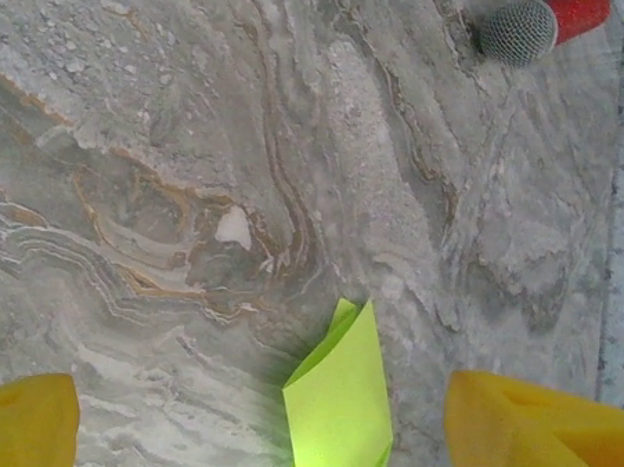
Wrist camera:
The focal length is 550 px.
Q: The folded paper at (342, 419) on the left side of the tool?
Options: Yes | No
A: No
Q: How far ahead of the fingertips, along the gripper's axis, is the folded paper?
Options: 39.0 inches | 20.1 inches | 10.4 inches | 5.4 inches
A: 5.4 inches
